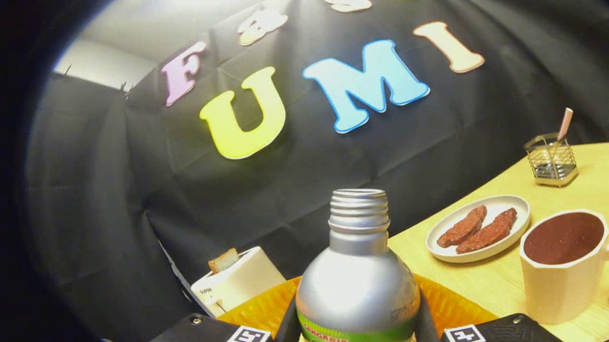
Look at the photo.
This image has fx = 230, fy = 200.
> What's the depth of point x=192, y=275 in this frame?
I'd estimate 67.8 cm.
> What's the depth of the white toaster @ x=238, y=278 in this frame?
I'd estimate 34.0 cm.
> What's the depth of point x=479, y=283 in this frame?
I'd estimate 17.0 cm.
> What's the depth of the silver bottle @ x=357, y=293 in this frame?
I'd estimate 8.1 cm.
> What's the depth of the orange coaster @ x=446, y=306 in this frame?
I'd estimate 7.4 cm.
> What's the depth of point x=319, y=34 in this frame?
I'd estimate 66.7 cm.
